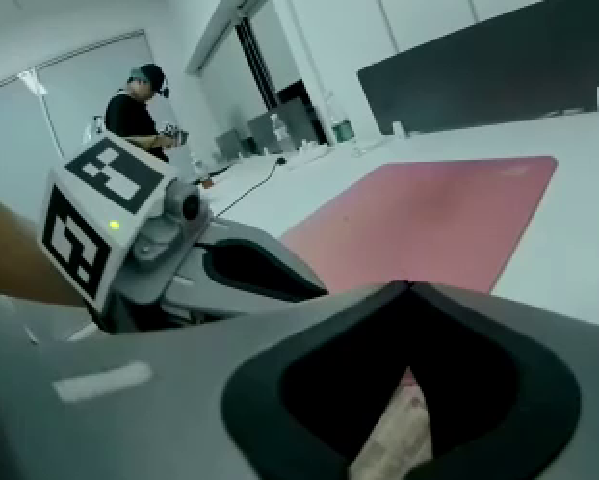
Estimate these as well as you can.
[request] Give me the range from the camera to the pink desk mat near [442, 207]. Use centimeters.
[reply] 41.0 cm
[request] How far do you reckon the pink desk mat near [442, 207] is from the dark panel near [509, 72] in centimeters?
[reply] 36.4 cm
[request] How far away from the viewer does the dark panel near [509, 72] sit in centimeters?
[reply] 42.7 cm
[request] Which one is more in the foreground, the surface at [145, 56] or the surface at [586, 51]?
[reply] the surface at [586, 51]
